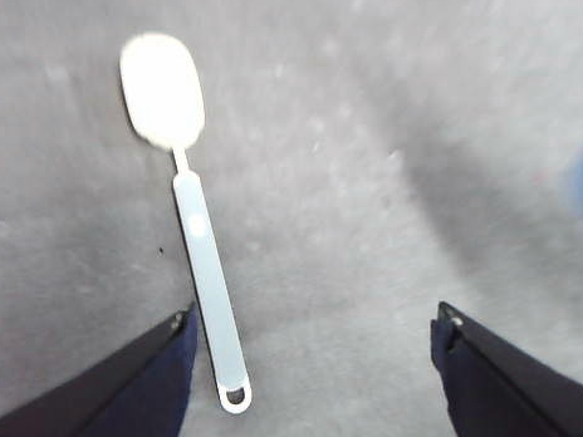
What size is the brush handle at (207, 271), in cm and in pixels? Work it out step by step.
Real size ≈ 16.7 cm
Edge pixels: (185, 170), (239, 412)
Size in the image = sqrt((239 - 185)^2 + (412 - 170)^2) = 248 px
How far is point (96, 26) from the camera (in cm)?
47.7
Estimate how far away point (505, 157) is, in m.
0.563
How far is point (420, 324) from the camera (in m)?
0.422
